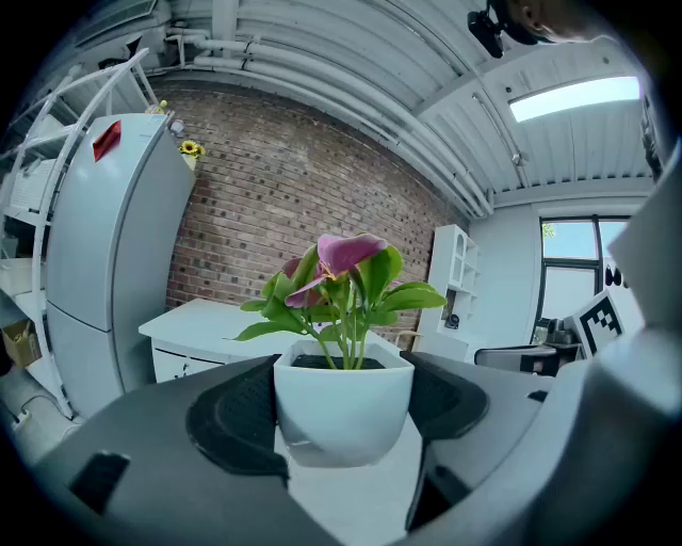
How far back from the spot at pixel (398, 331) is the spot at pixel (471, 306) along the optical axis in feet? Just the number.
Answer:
0.9
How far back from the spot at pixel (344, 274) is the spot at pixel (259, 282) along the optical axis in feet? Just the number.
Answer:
3.1
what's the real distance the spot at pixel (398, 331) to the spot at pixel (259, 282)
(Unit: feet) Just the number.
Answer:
4.6
